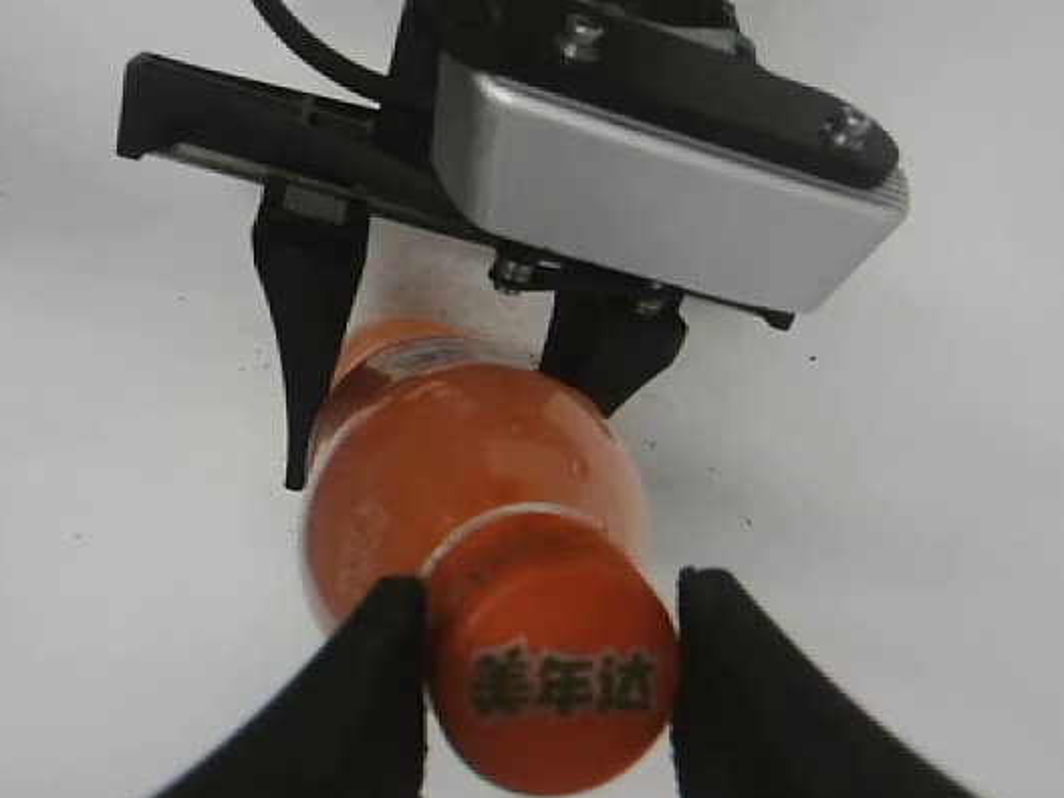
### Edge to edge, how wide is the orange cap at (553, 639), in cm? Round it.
3

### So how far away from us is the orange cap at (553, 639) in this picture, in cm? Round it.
11

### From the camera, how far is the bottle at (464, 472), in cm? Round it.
14

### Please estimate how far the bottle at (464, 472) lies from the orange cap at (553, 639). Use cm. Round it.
4

